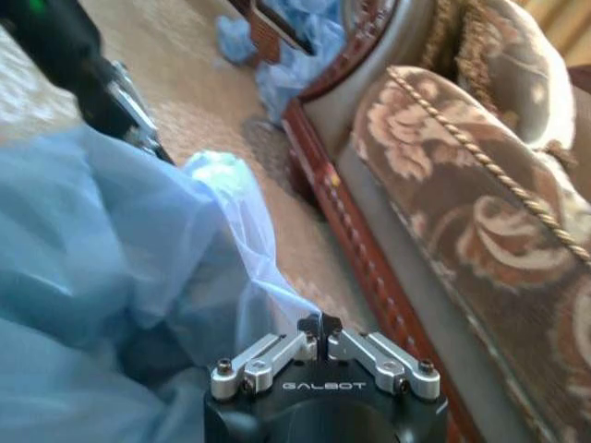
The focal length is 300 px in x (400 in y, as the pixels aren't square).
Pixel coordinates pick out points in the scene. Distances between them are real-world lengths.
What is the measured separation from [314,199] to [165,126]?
0.493 meters

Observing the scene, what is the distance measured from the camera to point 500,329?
1.509 feet

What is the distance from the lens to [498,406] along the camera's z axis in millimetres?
523

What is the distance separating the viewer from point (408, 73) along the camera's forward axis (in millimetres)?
646

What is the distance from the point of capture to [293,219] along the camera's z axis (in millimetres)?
896

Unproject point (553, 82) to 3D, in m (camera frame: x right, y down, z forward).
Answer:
(0.606, -0.258, 0.707)

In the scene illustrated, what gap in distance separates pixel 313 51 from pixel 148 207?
1.238 meters

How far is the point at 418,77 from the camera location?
2.070 feet

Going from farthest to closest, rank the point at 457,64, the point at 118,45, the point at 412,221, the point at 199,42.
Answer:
1. the point at 199,42
2. the point at 118,45
3. the point at 457,64
4. the point at 412,221

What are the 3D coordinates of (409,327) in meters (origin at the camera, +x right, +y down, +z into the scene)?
(0.239, 0.161, 0.643)

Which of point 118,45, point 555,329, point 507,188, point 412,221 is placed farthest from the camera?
point 118,45

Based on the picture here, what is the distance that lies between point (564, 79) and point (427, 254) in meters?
0.685

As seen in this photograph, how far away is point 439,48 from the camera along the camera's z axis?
2.355 feet

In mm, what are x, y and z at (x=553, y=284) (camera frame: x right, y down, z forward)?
(366, 62, 427)

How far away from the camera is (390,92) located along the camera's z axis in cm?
64.8

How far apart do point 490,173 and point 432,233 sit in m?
0.119

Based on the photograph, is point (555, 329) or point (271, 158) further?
point (271, 158)

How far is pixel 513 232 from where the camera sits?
468 millimetres

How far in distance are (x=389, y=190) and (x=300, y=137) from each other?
1.272 ft

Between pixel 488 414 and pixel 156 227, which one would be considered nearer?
pixel 156 227

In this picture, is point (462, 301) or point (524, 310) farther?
point (462, 301)

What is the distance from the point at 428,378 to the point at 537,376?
0.429 meters

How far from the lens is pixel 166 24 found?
1094mm
